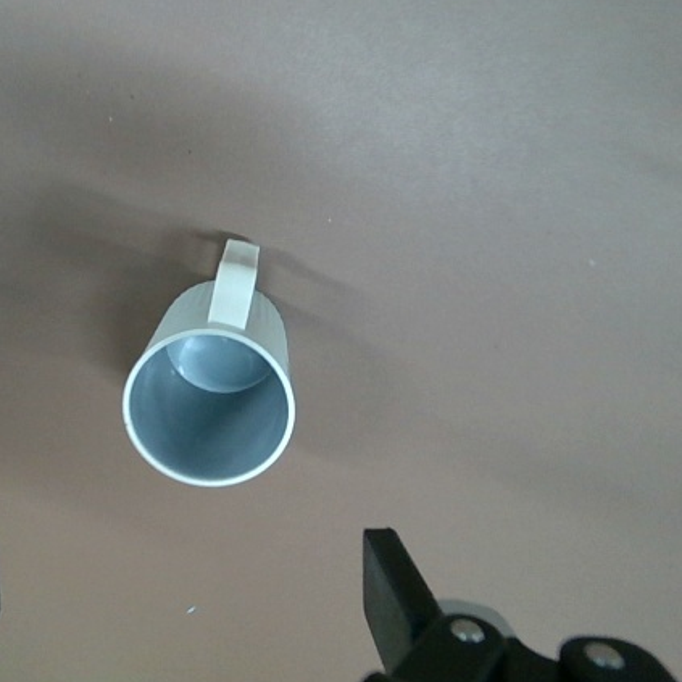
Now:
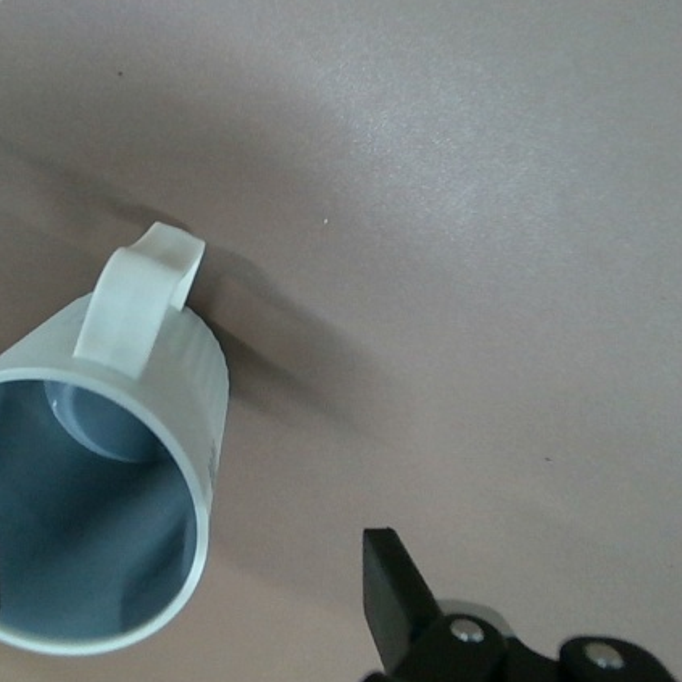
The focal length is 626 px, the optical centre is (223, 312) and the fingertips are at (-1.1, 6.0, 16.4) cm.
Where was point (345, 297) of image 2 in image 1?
[350, 265]
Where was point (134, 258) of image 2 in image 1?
[233, 266]
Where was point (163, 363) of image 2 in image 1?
[253, 321]
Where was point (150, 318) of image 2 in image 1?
[245, 295]
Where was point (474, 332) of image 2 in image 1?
[435, 273]
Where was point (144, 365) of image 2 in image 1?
[246, 320]
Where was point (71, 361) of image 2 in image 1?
[208, 324]
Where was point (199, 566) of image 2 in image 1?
[288, 434]
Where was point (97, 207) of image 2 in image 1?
[187, 235]
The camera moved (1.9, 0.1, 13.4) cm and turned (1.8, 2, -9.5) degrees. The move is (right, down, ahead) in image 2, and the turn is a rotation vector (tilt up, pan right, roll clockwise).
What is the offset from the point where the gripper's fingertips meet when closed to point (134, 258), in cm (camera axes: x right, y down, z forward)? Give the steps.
Same point in image 1: (233, 266)
Lens distortion: small
With the camera's turn undone = (233, 266) rotated by (-1.8, -2, 9.5) degrees = (217, 286)
Shift in x = 217 - 134 = 83 px
Pixels from centre = 217 - 223 = -6 px
Depth = (focal length * move right - pixels from centre * move ahead) / shift = (626 * 1.9 - (-6) * 13.4) / 83 = (1189.4 - (-80.4)) / 83 = 1269.8 / 83 = 15.3 cm
Right of the camera = (x - centre x) * depth / focal length = (134 - 223) * 15.3 / 626 = -2.2 cm
Down from the camera = (y - centre y) * depth / focal length = (258 - 312) * 15.3 / 626 = -1.3 cm
Offset = (right, down, depth) - fingertips = (-2.2, -1.3, 15.3) - (-1.1, 6.0, 16.4) = (-1.1, -7.3, -1.1) cm
Between the fingers? no
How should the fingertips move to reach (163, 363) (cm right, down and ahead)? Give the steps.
Same point in image 1: (253, 321)
Lens distortion: small
With the camera's turn undone = (253, 321) rotated by (-1.8, -2, 9.5) degrees = (228, 344)
Shift in x = 228 - 163 = 65 px
Pixels from centre = 228 - 223 = 5 px
Depth = (focal length * move right - pixels from centre * move ahead) / shift = (626 * 1.9 - 5 * 13.4) / 65 = (1189.4 - 67) / 65 = 1122.4 / 65 = 17.3 cm
Right of the camera = (x - centre x) * depth / focal length = (163 - 223) * 17.3 / 626 = -1.7 cm
Down from the camera = (y - centre y) * depth / focal length = (363 - 312) * 17.3 / 626 = 1.4 cm
Offset = (right, down, depth) - fingertips = (-1.7, 1.4, 17.3) - (-1.1, 6.0, 16.4) = (-0.6, -4.6, 0.9) cm
Between the fingers? no
